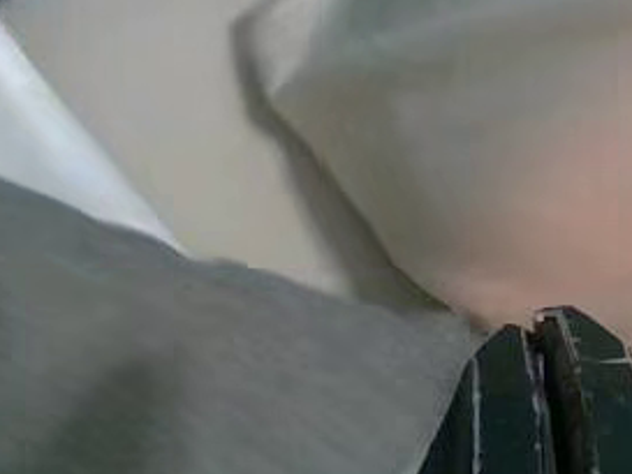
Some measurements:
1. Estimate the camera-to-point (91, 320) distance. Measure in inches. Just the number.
10.3
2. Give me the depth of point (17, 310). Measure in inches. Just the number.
10.2
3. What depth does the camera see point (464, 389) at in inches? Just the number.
3.6
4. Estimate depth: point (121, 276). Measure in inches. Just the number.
10.8
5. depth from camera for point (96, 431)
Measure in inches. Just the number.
9.6
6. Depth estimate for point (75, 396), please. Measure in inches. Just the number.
9.8
